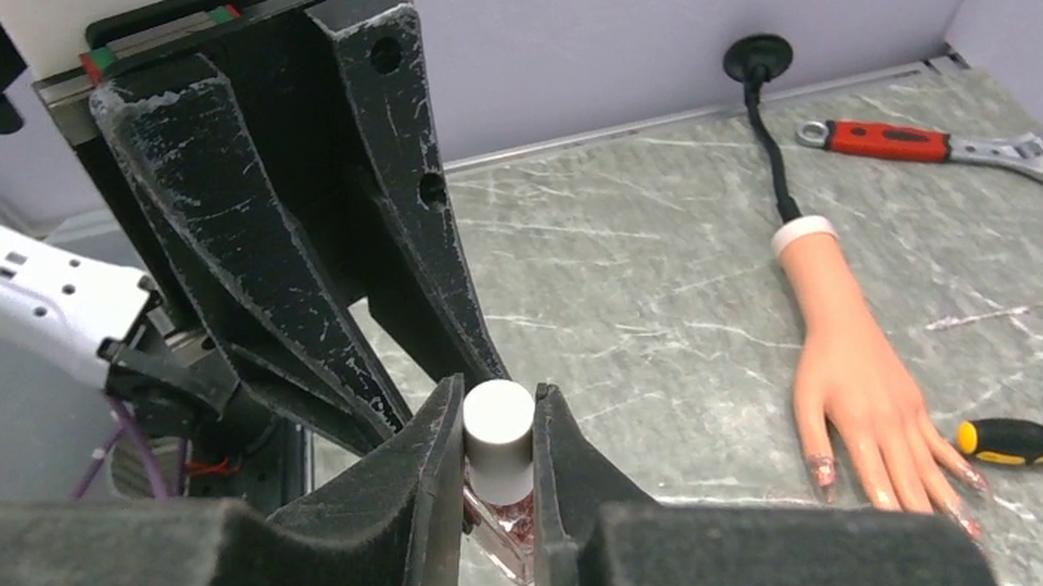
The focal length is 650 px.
Which arrow key, left or right, moves a cursor on this image from the black suction mount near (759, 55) toward the white cap near (499, 400)?
[A] right [B] left
B
In 'from the camera, the white cap near (499, 400) is on the ___ of the black suction mount', which option is correct, left or right?
[A] right [B] left
B
Moving straight from the camera at a steady speed, which of the white cap near (499, 400) or the black suction mount would be reached later?
[A] the black suction mount [B] the white cap
A
Is it correct to say that the white cap near (499, 400) sits farther from the camera than the black suction mount?
[A] yes [B] no
B
